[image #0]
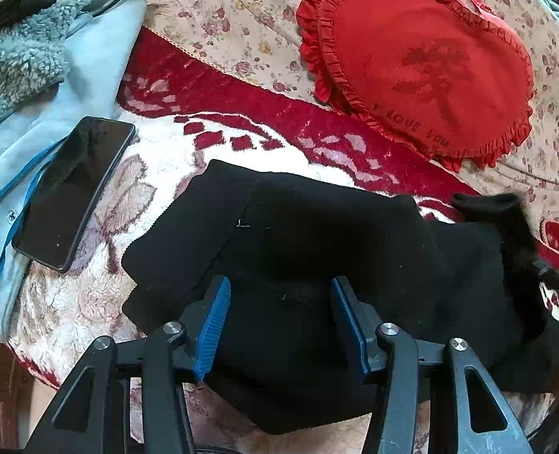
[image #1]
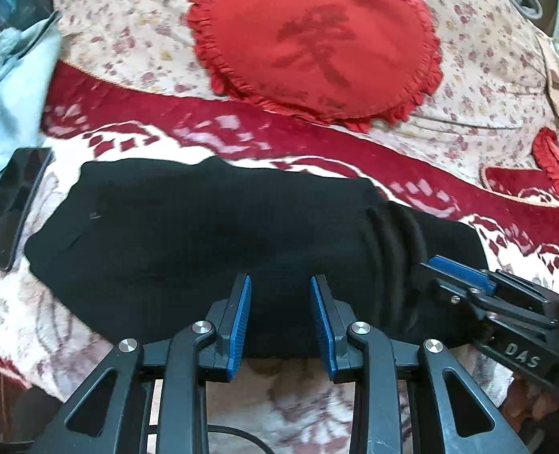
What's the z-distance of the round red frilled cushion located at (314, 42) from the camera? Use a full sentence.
From the viewpoint of this photo, the round red frilled cushion located at (314, 42) is 27.1 cm away.
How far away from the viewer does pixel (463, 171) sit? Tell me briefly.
The camera sees pixel (463, 171) at a depth of 45.5 cm.
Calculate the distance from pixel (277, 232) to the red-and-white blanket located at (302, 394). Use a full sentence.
The distance of pixel (277, 232) from the red-and-white blanket located at (302, 394) is about 11.8 cm.
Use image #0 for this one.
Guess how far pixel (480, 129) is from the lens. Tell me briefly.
Pixel (480, 129) lies at roughly 26.5 cm from the camera.
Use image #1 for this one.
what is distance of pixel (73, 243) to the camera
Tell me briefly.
Pixel (73, 243) lies at roughly 13.3 cm from the camera.
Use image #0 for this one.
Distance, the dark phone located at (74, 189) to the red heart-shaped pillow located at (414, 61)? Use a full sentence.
Measured in 3D, the distance from the dark phone located at (74, 189) to the red heart-shaped pillow located at (414, 61) is 41.2 cm.
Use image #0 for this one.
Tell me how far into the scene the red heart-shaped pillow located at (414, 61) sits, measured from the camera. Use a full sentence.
The depth at the red heart-shaped pillow located at (414, 61) is 23.5 cm.
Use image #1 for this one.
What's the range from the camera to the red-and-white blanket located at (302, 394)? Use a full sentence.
From the lens, the red-and-white blanket located at (302, 394) is about 14.5 cm away.
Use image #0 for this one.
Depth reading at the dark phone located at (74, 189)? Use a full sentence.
From where the picture was taken, the dark phone located at (74, 189) is about 16.1 cm away.
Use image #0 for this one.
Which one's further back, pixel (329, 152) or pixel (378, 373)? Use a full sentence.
Seen from the camera, of pixel (329, 152) and pixel (378, 373) the further one is pixel (329, 152).
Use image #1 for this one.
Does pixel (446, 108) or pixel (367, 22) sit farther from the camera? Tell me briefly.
For pixel (446, 108) versus pixel (367, 22), the deeper object is pixel (446, 108).
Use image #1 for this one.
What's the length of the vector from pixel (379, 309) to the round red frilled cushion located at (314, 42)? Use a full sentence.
Between pixel (379, 309) and the round red frilled cushion located at (314, 42), the distance is 33.5 cm.
